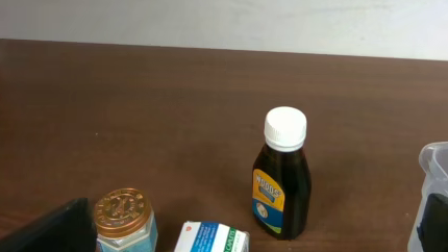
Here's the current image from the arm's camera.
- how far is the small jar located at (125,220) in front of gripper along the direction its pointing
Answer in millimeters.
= 102
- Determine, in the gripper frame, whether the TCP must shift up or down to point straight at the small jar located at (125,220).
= down
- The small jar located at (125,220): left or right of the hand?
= left
